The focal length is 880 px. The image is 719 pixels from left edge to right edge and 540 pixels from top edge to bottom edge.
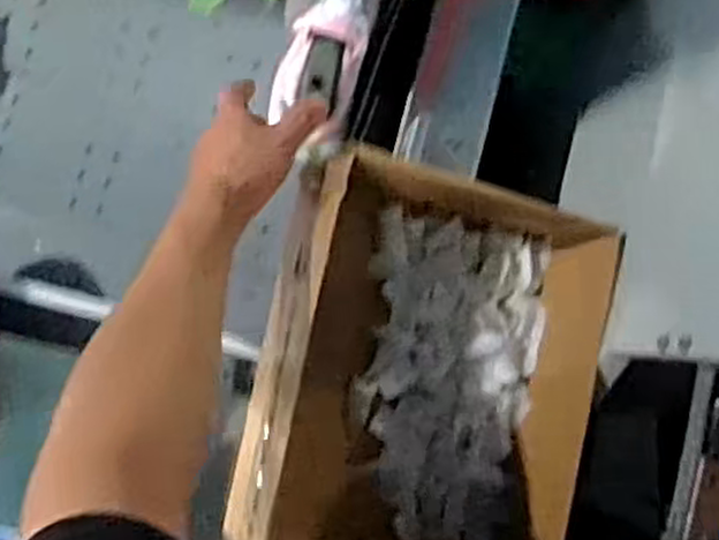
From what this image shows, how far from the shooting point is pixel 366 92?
779 millimetres

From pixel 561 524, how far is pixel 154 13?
1.892 ft

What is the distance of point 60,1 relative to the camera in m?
0.815

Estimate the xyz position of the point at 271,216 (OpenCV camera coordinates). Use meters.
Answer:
(-0.084, -0.051, 0.829)

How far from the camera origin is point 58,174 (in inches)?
31.73

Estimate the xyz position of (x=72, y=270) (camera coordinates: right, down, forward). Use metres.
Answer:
(-0.264, 0.001, 0.804)

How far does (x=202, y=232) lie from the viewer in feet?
1.873

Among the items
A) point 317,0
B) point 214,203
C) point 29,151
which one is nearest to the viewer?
point 214,203

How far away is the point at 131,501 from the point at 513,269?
0.457 meters

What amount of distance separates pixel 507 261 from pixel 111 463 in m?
0.447

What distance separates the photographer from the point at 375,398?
29.64 inches

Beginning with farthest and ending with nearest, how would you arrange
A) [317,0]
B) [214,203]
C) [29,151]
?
[29,151]
[317,0]
[214,203]

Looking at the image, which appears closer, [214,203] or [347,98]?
[214,203]

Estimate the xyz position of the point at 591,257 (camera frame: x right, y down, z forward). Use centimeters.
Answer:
(20.2, -1.0, 76.2)

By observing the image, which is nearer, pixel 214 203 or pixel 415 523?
pixel 214 203

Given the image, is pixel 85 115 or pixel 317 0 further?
pixel 85 115

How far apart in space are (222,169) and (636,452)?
454mm

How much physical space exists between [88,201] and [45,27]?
16.7 centimetres

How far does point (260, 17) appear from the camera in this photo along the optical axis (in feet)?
2.676

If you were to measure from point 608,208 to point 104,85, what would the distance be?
1.568ft

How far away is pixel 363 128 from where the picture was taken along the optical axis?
780 mm

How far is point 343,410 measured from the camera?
2.446 feet

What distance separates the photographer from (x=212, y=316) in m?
0.556
